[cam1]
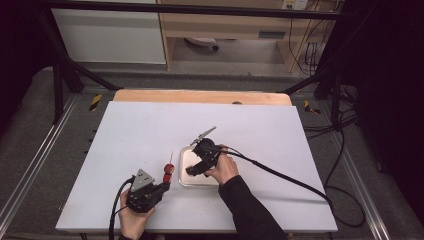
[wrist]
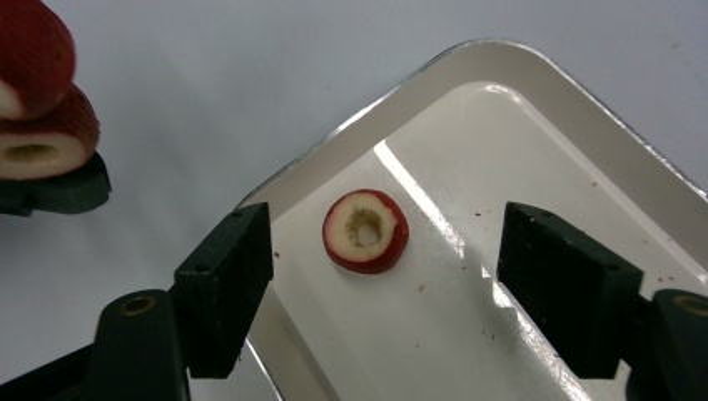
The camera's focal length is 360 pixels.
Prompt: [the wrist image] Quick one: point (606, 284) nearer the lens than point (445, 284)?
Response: Yes.

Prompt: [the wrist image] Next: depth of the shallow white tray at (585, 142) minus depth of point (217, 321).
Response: About 73 millimeters.

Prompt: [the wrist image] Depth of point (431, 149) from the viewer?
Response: About 152 millimeters.

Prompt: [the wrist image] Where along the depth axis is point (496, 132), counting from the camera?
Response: About 149 millimeters.

